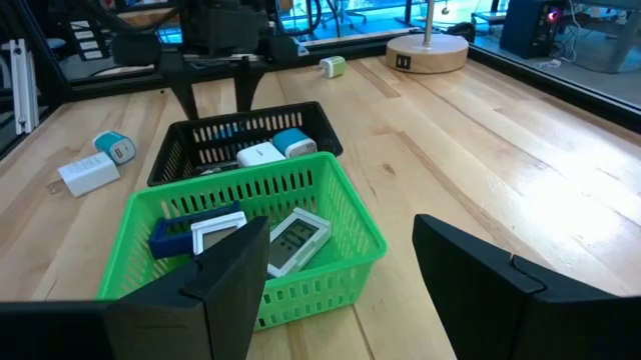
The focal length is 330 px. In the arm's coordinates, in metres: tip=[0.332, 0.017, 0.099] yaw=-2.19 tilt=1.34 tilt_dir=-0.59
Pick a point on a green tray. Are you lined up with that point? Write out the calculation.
Green tray: at (331, 190)
Where the gripper would land if it went straight down: below the picture
Offset right in the picture ≈ -0.011 m
Offset up in the picture ≈ 0.124 m
Picture right, in the arm's axes = (cos(yaw), sin(yaw)) = (cos(-2.19), sin(-2.19)) = (-0.580, -0.814)
Picture up, in the arm's axes = (-sin(yaw), cos(yaw)) = (0.814, -0.580)
Move = offset right × picture right + offset up × picture up = -0.011 × (-0.580, -0.814) + 0.124 × (0.814, -0.580) = (0.107, -0.063) m
Target = tip + move = (0.332, 0.017) + (0.107, -0.063) = (0.439, -0.046) m
Length of the move = √(0.107² + (-0.063)²) = 0.124 m
Lined up (within 0.02 m)? 0.124 ≥ 0.02, so no
